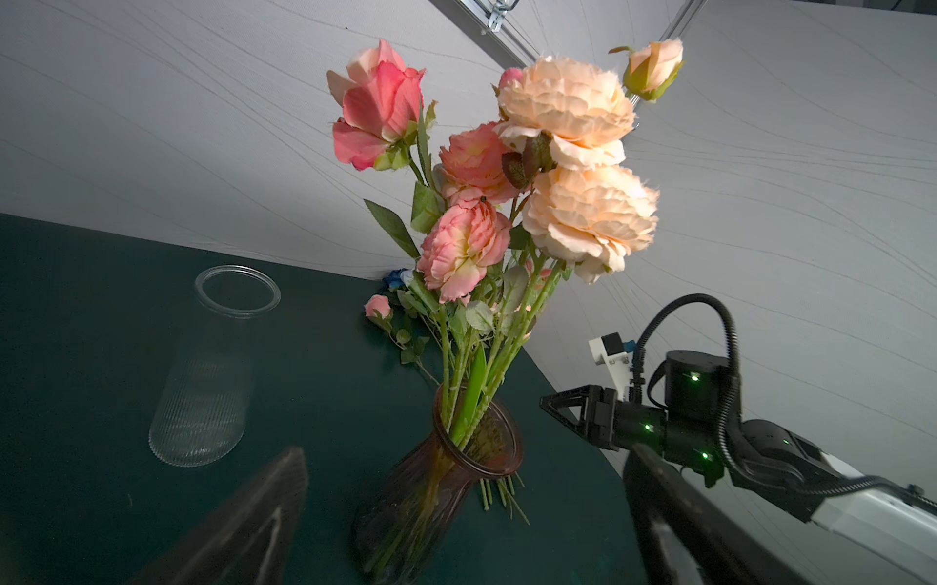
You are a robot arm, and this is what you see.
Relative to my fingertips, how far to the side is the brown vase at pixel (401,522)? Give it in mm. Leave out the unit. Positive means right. -57
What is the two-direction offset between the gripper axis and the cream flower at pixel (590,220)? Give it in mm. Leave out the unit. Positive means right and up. 70, 37
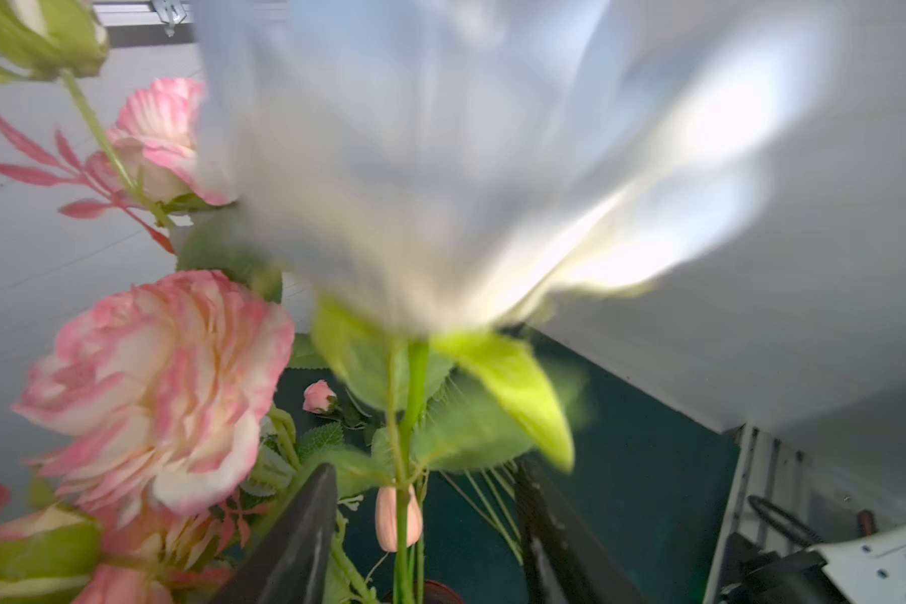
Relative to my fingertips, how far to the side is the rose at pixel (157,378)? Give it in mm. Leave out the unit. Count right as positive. -74
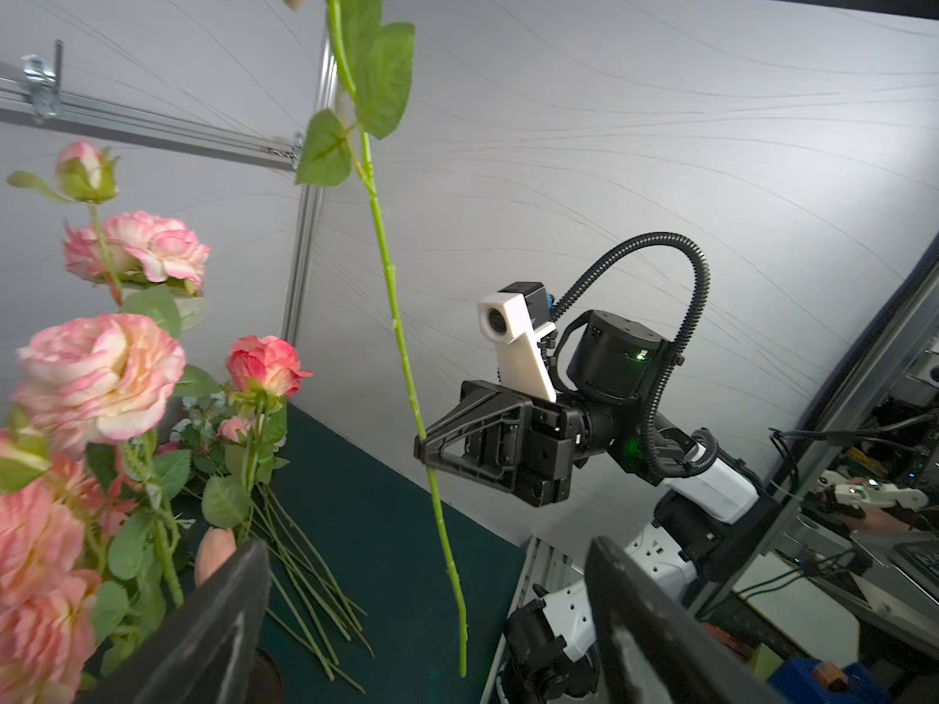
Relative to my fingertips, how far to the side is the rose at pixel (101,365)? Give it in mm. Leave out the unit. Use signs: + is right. -164
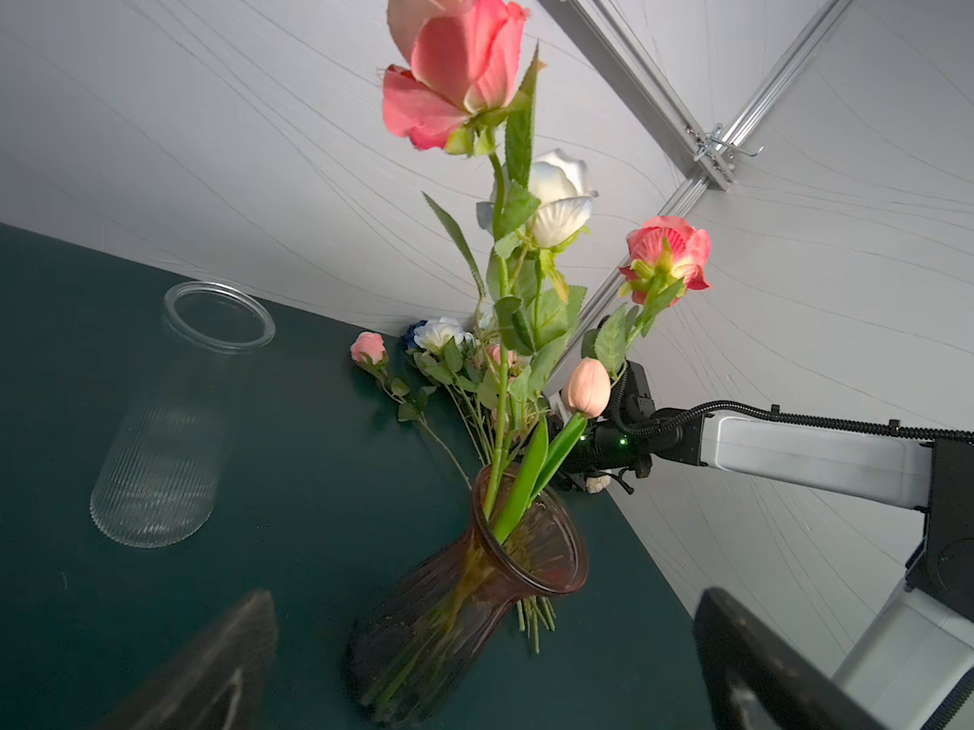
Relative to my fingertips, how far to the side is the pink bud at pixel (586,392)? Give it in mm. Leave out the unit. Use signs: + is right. 81
